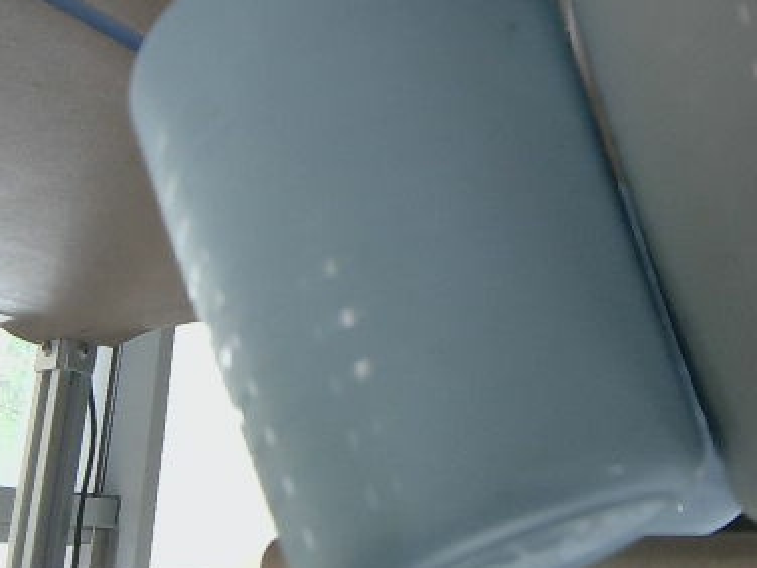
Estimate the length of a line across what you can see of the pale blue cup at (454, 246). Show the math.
Actual span: about 6.3 cm
Opposite edges: (212, 334), (615, 188)
Span in the image = sqrt((615 - 212)^2 + (334 - 188)^2) = 429 px
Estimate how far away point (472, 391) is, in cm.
11.8
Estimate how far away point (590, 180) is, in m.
0.14
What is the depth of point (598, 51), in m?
0.13
